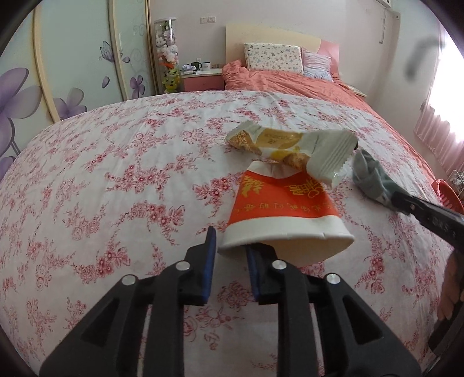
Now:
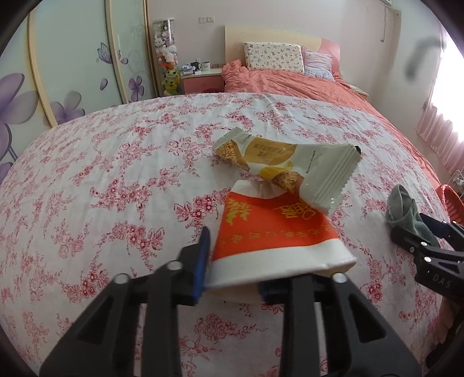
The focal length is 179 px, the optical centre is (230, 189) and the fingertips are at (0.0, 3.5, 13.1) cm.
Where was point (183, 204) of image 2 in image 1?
[201, 185]
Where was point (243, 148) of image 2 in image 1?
[254, 137]
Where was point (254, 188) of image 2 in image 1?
[267, 168]
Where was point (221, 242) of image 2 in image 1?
[236, 210]
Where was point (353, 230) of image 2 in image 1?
[354, 210]
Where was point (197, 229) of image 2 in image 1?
[216, 206]
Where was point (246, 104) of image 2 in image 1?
[251, 101]
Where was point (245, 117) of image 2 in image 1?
[252, 112]
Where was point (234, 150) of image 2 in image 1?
[246, 139]
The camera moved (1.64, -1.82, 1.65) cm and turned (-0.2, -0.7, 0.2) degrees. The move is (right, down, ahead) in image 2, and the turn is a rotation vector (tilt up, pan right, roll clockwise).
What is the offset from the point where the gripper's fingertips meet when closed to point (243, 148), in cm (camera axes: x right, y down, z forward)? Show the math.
Match in image 1: (254, 137)
Lens distortion: too large to triangulate
Depth: about 17.3 cm
Right of the camera = (x - centre x) * depth / focal length = (243 - 230) * 17.3 / 179 = 1.3 cm
Down from the camera = (y - centre y) * depth / focal length = (148 - 189) * 17.3 / 179 = -4.0 cm
From the fingertips = (right, down, depth) - fingertips = (1.3, -4.0, 17.3) - (0.0, 3.5, 13.1) = (1.3, -7.5, 4.2) cm
Between the fingers? no
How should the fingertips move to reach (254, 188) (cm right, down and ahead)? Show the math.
Match in image 1: (267, 168)
Lens distortion: small
Without the rotation = (267, 168) rotated by (0.2, 0.7, -0.2) degrees = (269, 167)
Parallax in y = 167 - 188 = -21 px
Pixels from centre = 167 - 189 = -22 px
Depth = (focal length * move down - pixels from centre * move ahead) / parallax = (179 * (-1.82) - (-22) * 1.65) / (-21) = (-325.78 - (-36.3)) / (-21) = -289.48 / (-21) = 13.8 cm
Right of the camera = (x - centre x) * depth / focal length = (254 - 230) * 13.8 / 179 = 1.9 cm
Down from the camera = (y - centre y) * depth / focal length = (188 - 189) * 13.8 / 179 = -0.1 cm
From the fingertips = (right, down, depth) - fingertips = (1.9, -0.1, 13.8) - (0.0, 3.5, 13.1) = (1.9, -3.6, 0.7) cm
Between the fingers? no
